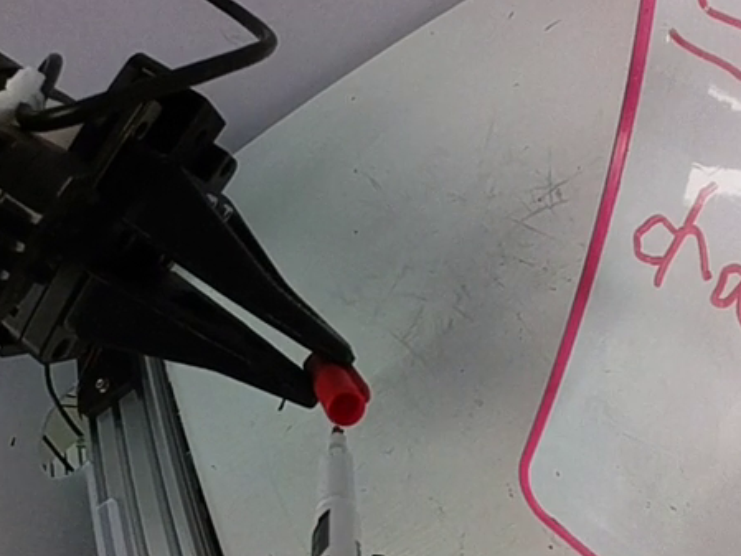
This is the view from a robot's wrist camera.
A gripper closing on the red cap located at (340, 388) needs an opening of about 1.4 cm.
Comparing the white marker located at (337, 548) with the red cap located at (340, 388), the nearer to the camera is the white marker.
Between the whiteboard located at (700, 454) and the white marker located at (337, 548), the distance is 16.2 cm.
